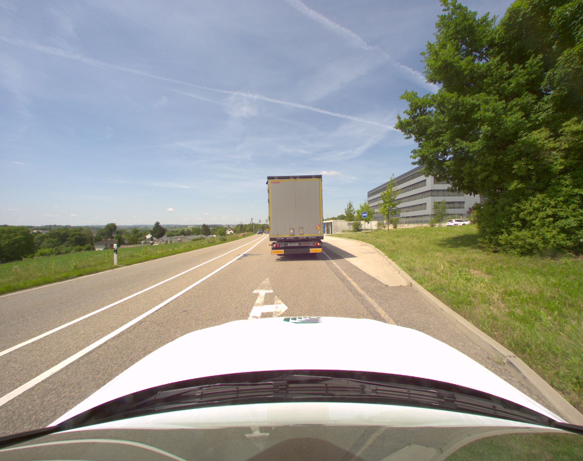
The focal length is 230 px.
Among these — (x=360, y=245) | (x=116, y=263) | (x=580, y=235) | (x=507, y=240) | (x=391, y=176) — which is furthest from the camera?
(x=391, y=176)

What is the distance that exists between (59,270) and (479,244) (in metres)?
18.3

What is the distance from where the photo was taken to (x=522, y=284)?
4758mm

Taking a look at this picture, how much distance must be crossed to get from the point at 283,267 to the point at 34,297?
6969mm

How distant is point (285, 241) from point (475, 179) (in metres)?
9.06

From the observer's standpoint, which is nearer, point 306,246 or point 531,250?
point 531,250

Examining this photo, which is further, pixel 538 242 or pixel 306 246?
pixel 306 246

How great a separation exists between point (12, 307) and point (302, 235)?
867cm

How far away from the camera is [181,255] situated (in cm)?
1660

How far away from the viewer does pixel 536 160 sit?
7655 mm

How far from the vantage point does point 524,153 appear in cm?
735

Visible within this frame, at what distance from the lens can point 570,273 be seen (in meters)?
5.16

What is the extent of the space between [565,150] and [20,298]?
16701 millimetres

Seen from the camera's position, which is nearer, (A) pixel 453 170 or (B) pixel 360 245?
(A) pixel 453 170

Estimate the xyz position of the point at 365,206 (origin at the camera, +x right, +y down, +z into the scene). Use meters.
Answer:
(11.35, -3.57, 35.15)

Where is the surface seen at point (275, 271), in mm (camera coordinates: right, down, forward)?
(-574, 1452, 8331)

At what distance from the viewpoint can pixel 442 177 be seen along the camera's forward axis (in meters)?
12.3

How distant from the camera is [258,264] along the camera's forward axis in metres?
10.2

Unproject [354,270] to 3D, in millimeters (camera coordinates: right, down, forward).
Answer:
(2243, 1404, 8130)

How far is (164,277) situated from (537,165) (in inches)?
521

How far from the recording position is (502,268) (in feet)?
20.9

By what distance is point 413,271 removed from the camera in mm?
6833

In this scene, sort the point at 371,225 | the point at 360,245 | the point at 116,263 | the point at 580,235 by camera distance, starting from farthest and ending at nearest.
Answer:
the point at 371,225 → the point at 360,245 → the point at 116,263 → the point at 580,235
